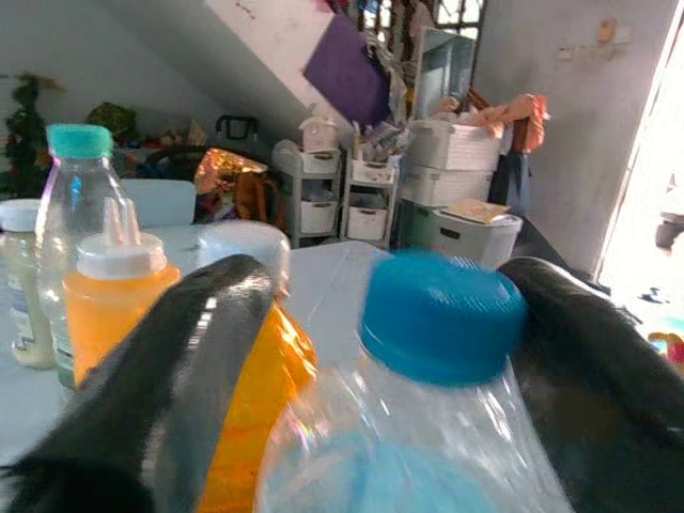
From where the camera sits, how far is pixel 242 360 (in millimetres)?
80

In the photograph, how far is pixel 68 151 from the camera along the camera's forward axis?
9.38 inches

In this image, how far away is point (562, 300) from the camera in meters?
0.077

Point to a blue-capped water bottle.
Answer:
(433, 428)

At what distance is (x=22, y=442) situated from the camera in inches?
11.47

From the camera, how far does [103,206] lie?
24.8 cm

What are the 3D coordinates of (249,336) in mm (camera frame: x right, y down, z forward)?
(-18, 16, 83)

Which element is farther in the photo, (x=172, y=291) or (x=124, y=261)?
(x=124, y=261)

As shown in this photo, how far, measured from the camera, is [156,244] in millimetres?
216

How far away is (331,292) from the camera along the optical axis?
22.55 inches

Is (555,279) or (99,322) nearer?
(555,279)

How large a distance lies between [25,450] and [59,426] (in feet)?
1.023

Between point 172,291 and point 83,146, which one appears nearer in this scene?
point 172,291

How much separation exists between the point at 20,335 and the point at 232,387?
371 mm

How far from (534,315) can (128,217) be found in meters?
0.191

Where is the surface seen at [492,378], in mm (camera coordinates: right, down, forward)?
(28, 23, 78)

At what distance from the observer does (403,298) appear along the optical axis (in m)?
0.078

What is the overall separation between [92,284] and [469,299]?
0.588ft
